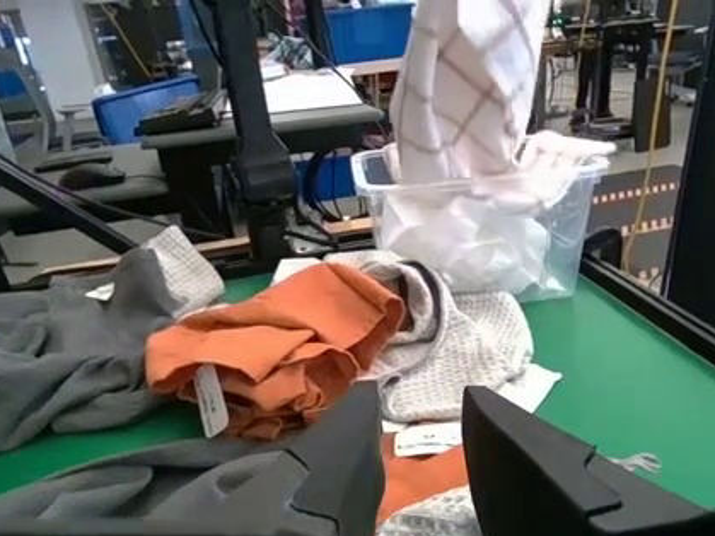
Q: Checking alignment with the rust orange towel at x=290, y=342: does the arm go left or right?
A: Left.
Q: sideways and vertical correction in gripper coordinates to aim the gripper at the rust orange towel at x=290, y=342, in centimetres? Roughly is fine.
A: Left by 7 centimetres, down by 12 centimetres.
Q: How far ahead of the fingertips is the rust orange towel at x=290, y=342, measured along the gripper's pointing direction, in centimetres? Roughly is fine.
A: 29 centimetres.
